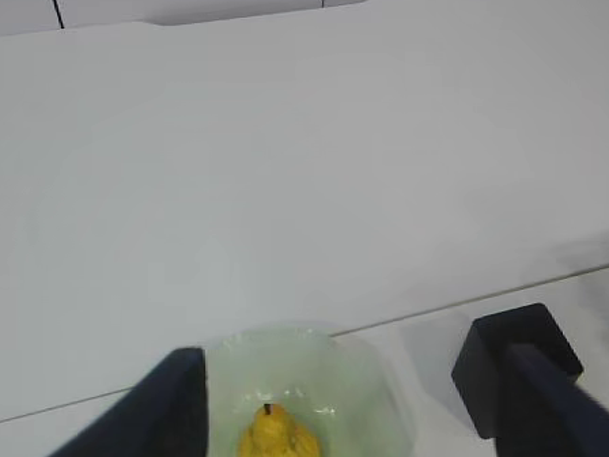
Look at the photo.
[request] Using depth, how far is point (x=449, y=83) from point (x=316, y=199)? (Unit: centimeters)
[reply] 30.6 centimetres
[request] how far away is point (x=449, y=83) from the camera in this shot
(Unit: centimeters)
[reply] 97.3 centimetres
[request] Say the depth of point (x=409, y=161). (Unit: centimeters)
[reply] 86.9 centimetres
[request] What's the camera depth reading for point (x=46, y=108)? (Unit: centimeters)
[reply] 90.7 centimetres
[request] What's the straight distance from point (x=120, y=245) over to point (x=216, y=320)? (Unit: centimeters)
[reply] 15.1 centimetres
